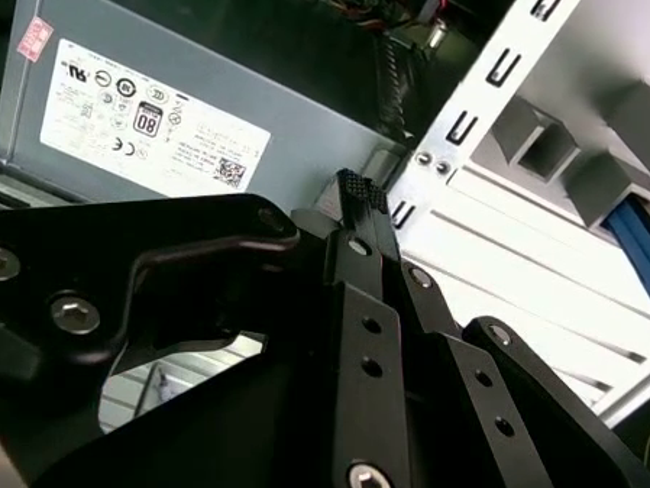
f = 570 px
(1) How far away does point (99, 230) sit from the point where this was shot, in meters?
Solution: 0.089 m
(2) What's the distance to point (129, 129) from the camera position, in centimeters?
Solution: 20.7 cm
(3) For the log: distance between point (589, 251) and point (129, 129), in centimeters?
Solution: 33.8 cm
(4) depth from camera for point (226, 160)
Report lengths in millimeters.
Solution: 212 mm
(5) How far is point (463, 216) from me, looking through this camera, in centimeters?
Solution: 40.5 cm
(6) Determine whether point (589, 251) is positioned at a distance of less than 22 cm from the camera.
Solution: No
